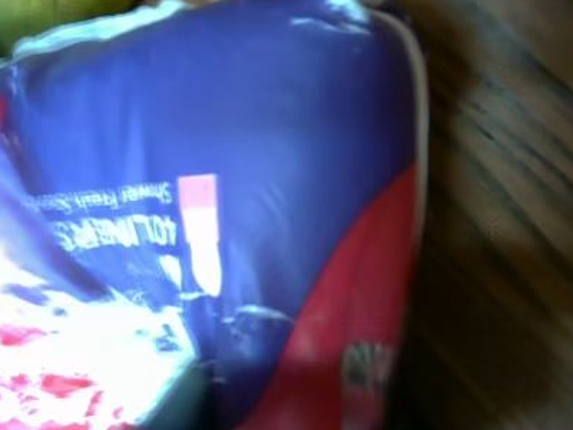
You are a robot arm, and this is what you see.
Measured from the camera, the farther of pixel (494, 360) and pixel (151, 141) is pixel (494, 360).
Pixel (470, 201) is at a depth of 9.9 cm.
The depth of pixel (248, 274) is 7.3 cm.
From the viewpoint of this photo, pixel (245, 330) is 7.4 cm away.
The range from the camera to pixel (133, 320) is 8.8 cm.
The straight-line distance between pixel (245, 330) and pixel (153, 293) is 1.9 cm.
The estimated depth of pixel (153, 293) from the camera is 8.2 cm.
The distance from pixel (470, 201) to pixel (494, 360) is 3.8 cm.
